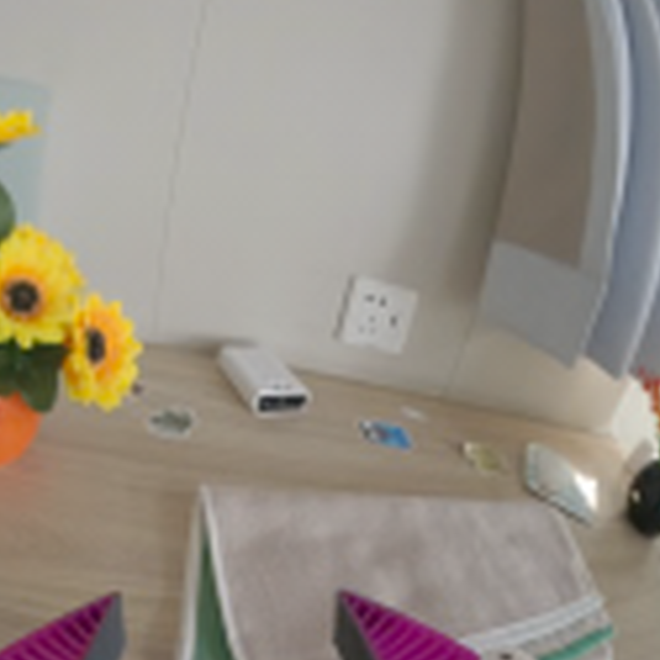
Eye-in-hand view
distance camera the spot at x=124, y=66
about 430 mm

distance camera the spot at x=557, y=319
about 458 mm

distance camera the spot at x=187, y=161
about 490 mm

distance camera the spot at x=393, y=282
about 588 mm

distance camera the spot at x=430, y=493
about 434 mm

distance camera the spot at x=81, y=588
about 220 mm

